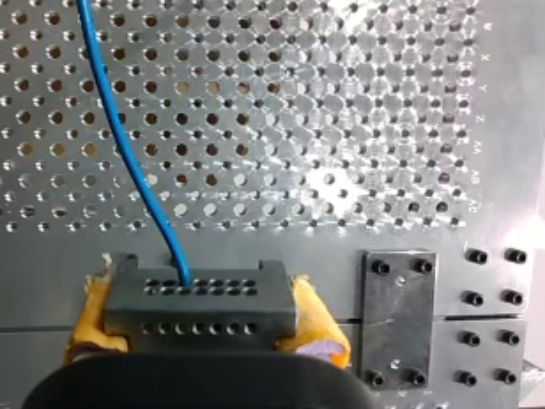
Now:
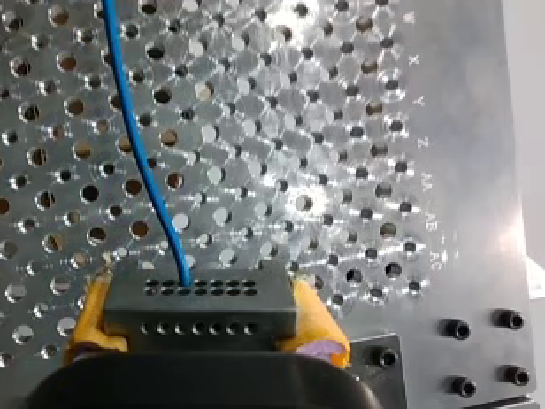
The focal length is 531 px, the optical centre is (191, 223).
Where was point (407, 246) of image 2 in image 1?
[455, 192]
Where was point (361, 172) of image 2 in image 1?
[434, 133]
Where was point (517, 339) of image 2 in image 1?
[520, 271]
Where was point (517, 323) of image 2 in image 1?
[522, 260]
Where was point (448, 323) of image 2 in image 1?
[473, 252]
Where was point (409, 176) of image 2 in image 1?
[466, 141]
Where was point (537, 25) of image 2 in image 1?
out of view
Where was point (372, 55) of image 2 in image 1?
[457, 50]
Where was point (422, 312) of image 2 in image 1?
[456, 242]
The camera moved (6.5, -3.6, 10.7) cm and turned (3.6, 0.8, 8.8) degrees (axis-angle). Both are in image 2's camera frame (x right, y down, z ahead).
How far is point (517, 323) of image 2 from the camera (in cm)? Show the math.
Same point in image 1: (522, 260)
Lens distortion: small
Corrected for the turn = (522, 260) rotated by (-3.6, -0.8, -8.8) degrees = (517, 243)
Disparity in y = 243 - 323 = -80 px
Pixels from centre = 243 - 223 = 20 px
Depth = (focal length × move down - pixels from centre × move ahead) / disparity = (531 × (-3.6) - 20 × 10.7) / (-80) = (-1911.6 - 214) / (-80) = -2125.6 / (-80) = 26.6 cm
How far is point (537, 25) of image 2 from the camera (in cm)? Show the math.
Same point in image 1: out of view, so can't triangulate
Depth by eye ≈ 28.5 cm
